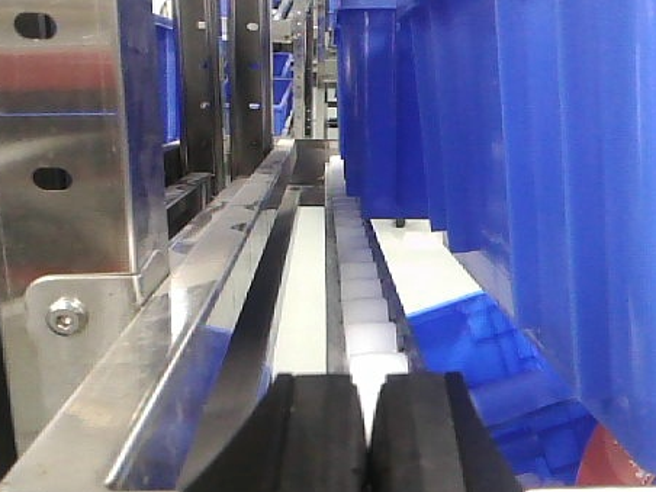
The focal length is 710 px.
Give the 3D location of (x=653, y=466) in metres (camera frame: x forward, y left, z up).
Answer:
(0.213, -0.096, -0.065)

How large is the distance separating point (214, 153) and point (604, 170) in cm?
70.7

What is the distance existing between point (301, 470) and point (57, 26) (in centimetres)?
19.4

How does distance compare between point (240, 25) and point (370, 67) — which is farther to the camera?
point (240, 25)

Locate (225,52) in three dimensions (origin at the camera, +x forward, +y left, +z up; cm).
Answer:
(92.3, 13.1, 24.9)

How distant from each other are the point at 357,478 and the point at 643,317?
0.486 ft

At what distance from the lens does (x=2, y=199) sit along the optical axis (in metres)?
0.251

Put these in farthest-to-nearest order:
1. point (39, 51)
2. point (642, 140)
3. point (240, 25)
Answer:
point (240, 25)
point (39, 51)
point (642, 140)

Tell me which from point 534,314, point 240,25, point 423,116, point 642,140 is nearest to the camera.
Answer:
point 642,140

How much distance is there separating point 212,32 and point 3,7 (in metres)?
0.670

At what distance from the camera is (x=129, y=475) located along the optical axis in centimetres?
20.1

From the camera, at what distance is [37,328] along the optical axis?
0.268m

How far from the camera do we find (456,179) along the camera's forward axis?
0.408m

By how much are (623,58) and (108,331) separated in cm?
19.5

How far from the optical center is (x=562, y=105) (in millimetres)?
228

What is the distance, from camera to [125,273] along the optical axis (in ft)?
0.858

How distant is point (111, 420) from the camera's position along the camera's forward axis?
0.712ft

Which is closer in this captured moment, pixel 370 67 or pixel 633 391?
pixel 633 391

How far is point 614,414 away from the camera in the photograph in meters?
0.228

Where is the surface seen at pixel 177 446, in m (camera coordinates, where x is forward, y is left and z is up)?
(0.233, 0.047, -0.063)

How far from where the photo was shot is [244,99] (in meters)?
0.960

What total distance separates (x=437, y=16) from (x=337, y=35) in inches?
8.23

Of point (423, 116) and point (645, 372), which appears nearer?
point (645, 372)
